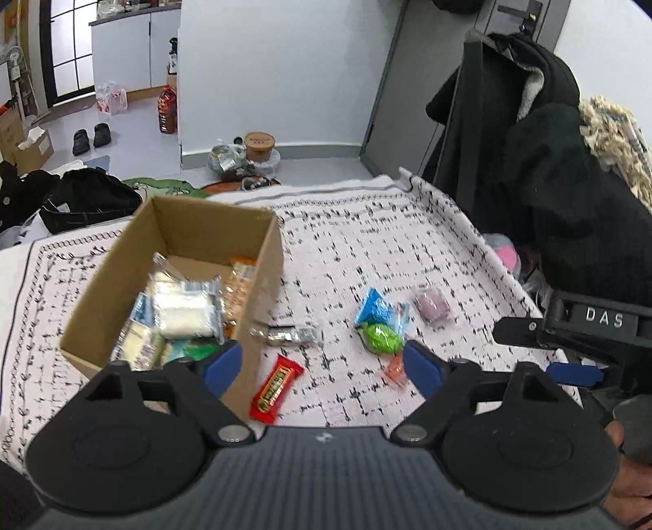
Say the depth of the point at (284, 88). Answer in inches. The depth is 45.1 in.
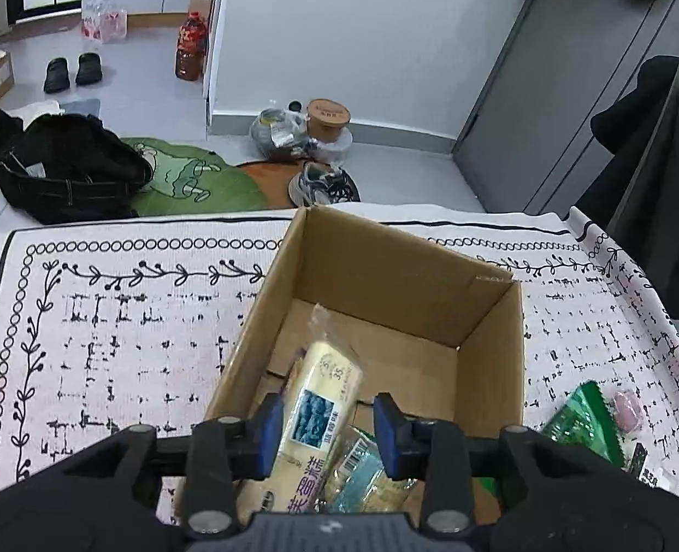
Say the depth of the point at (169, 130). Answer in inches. The depth is 46.8 in.
